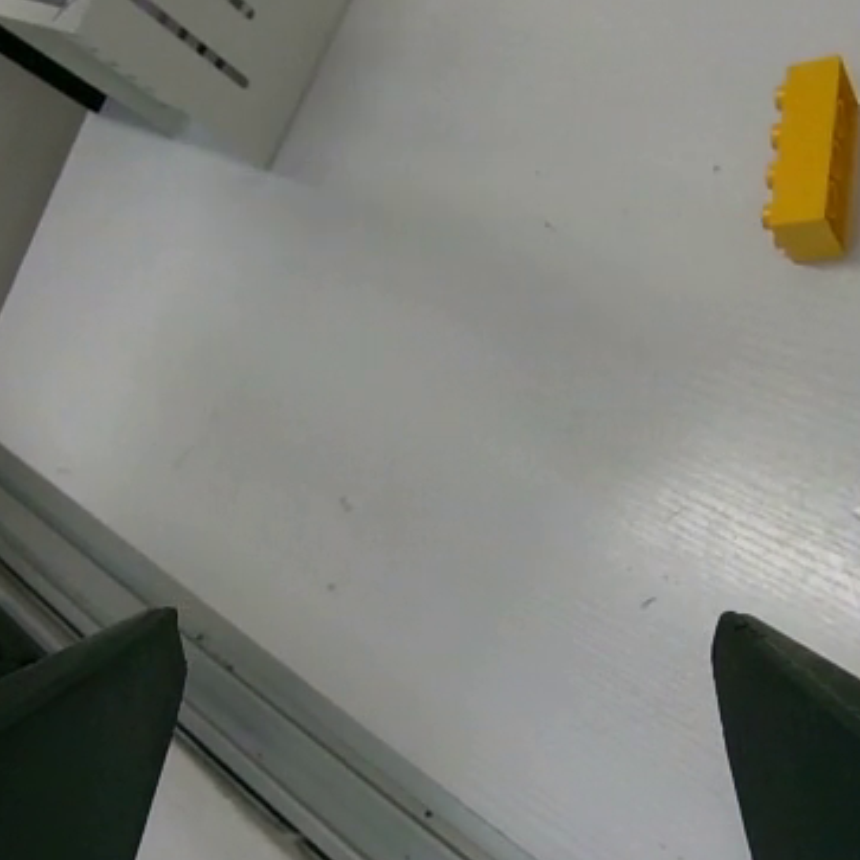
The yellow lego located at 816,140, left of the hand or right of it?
right
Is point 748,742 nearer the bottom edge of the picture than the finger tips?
yes
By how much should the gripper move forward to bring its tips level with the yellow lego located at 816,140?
0.227 m
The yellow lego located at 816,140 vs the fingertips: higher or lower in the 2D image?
higher
